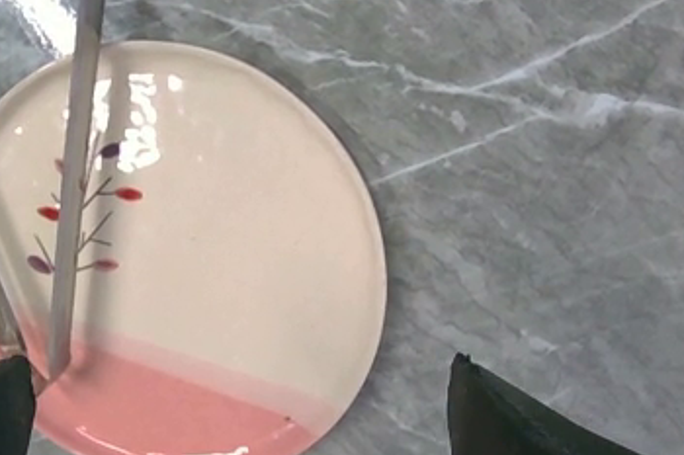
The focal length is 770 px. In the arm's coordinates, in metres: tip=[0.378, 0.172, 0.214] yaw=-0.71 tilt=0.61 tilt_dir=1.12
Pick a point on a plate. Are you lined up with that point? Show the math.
Plate: at (233, 289)
Spot straight below the gripper: (335, 198)
Gap right in the image ~ -0.045 m
Gap up in the image ~ -0.044 m
Image right, in the arm's axes = (cos(yaw), sin(yaw)) = (cos(-0.71), sin(-0.71)) = (0.758, -0.652)
Image up, in the arm's axes = (-sin(yaw), cos(yaw)) = (0.652, 0.758)
Move = gap right * image right + gap up * image up = -0.045 * (0.758, -0.652) + (-0.044) * (0.652, 0.758) = (-0.063, -0.004) m
Goal = tip + move = (0.378, 0.172) + (-0.063, -0.004) = (0.315, 0.168) m
Length of the move = sqrt((-0.063)**2 + (-0.004)**2) = 0.063 m
Lined up (within 0.02 m)? 0.063 >= 0.02, so no
